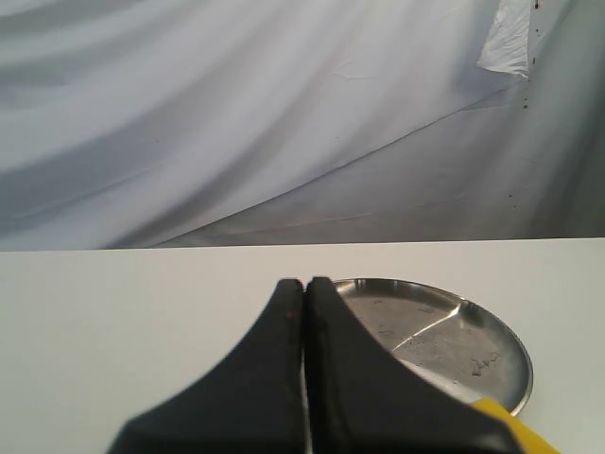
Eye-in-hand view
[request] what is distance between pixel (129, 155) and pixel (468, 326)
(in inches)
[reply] 34.5 inches
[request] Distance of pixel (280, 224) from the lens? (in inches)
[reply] 48.7 inches
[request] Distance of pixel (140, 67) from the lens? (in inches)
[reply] 41.4 inches
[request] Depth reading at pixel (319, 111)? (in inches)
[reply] 45.7 inches
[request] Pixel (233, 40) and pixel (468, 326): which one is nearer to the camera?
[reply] pixel (468, 326)
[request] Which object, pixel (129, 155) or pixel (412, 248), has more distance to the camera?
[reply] pixel (129, 155)
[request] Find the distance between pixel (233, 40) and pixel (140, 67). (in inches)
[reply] 8.6 inches
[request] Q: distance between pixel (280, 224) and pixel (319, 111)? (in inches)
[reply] 12.4 inches
